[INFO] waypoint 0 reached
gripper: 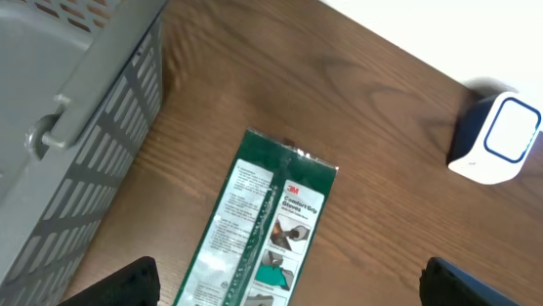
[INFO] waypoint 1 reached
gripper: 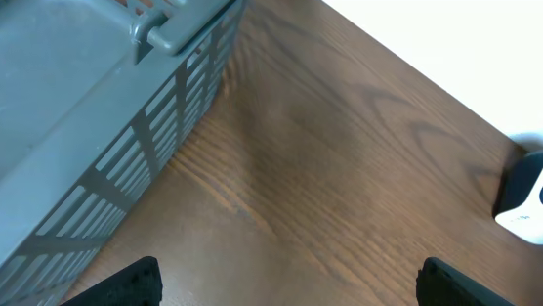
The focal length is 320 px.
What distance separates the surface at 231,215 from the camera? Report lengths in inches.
14.7 in

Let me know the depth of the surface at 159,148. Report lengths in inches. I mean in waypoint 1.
9.8 in

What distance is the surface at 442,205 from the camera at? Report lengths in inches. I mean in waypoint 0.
19.1 in

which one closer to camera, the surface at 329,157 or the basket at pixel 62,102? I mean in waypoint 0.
the basket at pixel 62,102

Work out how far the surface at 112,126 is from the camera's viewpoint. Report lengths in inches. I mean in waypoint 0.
9.2 in

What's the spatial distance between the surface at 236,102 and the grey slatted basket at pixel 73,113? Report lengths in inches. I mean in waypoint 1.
12.7 in

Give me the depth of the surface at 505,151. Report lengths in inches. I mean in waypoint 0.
17.5 in

